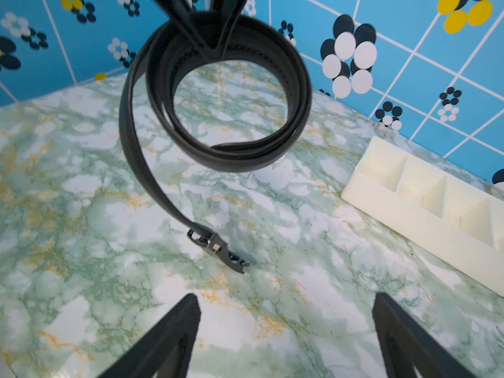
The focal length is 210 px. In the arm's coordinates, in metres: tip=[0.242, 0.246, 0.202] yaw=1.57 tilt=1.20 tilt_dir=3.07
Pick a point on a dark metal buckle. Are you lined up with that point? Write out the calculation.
Dark metal buckle: at (213, 244)
Where the gripper would land if lowered vertically: (249, 354)
Offset right in the picture ~ -0.056 m
Offset up in the picture ~ 0.090 m
Picture right, in the arm's axes = (cos(yaw), sin(yaw)) = (cos(1.57), sin(1.57)) = (0.001, 1.000)
Picture up, in the arm's axes = (-sin(yaw), cos(yaw)) = (-1.000, 0.001)
Move = offset right * picture right + offset up * picture up = -0.056 * (0.001, 1.000) + 0.090 * (-1.000, 0.001) = (-0.090, -0.056) m
New position = tip + move = (0.242, 0.246) + (-0.090, -0.056) = (0.152, 0.190) m
Length of the move = sqrt((-0.090)**2 + (-0.056)**2) = 0.106 m
Lined up (within 0.02 m)? 0.106 >= 0.02, so no
